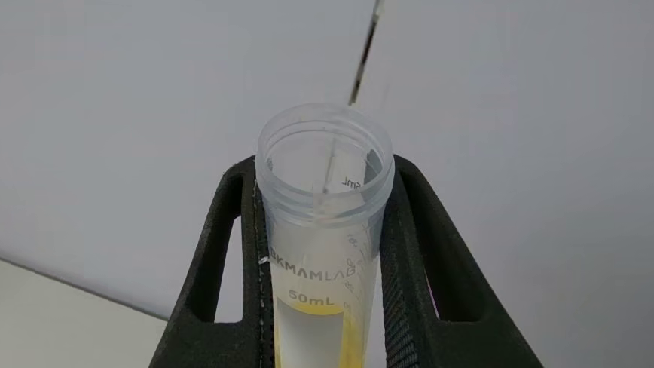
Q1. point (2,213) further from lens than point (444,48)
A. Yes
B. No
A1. A. Yes

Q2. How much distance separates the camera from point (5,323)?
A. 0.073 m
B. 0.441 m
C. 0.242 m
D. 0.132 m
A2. B. 0.441 m

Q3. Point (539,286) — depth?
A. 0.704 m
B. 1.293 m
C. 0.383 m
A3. C. 0.383 m

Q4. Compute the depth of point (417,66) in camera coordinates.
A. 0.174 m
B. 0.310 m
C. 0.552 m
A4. B. 0.310 m

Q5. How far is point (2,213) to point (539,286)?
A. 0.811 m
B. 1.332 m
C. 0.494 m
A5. C. 0.494 m

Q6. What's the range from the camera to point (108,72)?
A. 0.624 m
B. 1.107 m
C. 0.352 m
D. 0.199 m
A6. C. 0.352 m

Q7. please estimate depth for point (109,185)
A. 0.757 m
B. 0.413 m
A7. B. 0.413 m

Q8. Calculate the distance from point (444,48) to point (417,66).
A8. 0.018 m

